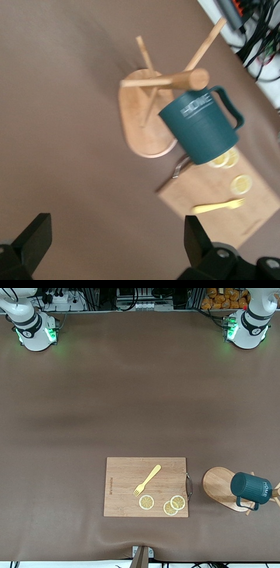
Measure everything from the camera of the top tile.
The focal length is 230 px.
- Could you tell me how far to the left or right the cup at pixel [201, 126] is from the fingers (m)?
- right by 0.092 m
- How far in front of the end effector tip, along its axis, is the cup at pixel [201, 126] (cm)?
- 11.2 cm
